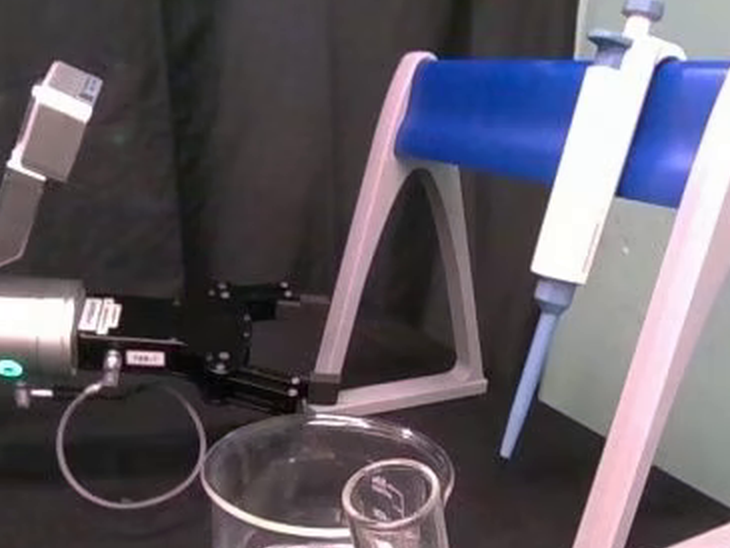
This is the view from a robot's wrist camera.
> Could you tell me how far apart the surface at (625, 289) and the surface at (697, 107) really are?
632 mm
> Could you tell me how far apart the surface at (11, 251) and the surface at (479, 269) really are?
702 mm
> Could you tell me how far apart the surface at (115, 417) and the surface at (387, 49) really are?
551 mm
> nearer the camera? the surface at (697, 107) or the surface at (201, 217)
the surface at (697, 107)
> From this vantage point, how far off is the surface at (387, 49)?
942 mm
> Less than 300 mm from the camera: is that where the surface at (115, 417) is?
no
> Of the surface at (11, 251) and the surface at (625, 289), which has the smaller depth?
the surface at (11, 251)
